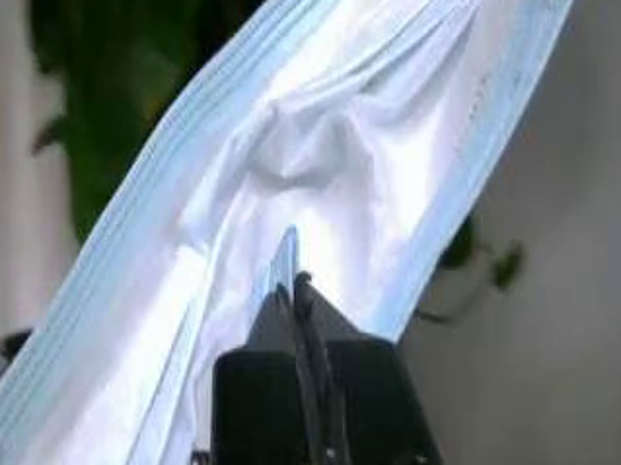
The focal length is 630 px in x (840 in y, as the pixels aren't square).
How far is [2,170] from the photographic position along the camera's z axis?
3.476ft

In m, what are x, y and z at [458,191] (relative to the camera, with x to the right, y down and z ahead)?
(0.038, -0.008, 0.173)

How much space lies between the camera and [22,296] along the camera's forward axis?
1.069 meters

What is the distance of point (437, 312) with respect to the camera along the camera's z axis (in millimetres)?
1063

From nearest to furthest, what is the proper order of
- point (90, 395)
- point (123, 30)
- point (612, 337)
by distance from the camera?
point (90, 395), point (123, 30), point (612, 337)

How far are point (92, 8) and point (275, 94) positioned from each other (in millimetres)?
544

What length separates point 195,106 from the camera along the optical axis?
7.41 inches

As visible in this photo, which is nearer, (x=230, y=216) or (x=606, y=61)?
(x=230, y=216)

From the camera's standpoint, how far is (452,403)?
105.4 centimetres

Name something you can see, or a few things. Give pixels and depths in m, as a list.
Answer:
- light blue-and-white face mask [285, 220]: 0.175 m

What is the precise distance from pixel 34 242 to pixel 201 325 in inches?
39.54

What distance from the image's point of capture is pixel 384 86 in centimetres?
18.8

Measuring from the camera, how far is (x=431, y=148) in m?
0.182

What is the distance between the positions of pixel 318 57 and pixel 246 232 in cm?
4.7

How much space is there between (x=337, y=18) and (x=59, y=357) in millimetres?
112

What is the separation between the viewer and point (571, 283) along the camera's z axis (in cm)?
91.3

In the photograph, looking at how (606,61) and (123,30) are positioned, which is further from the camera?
(606,61)

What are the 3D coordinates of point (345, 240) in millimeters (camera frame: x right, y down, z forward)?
(9, 2, 172)
